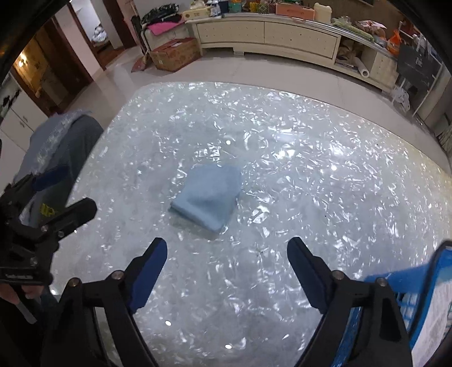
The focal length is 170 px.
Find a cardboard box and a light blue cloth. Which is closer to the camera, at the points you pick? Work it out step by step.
Cardboard box: at (176, 54), depth ≈ 99.3 cm
Light blue cloth: at (208, 196), depth ≈ 20.1 cm
Depths: 20.1 < 99.3
Answer: light blue cloth
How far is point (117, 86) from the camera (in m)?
1.270
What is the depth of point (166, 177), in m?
0.236
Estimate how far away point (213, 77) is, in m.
1.011
